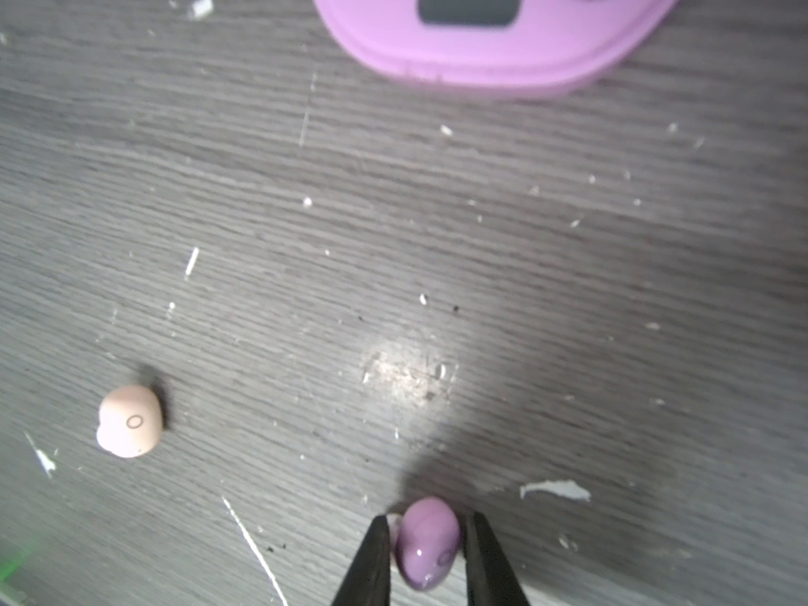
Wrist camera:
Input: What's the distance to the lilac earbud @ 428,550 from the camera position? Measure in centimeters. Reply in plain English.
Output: About 8.8 centimetres from the camera.
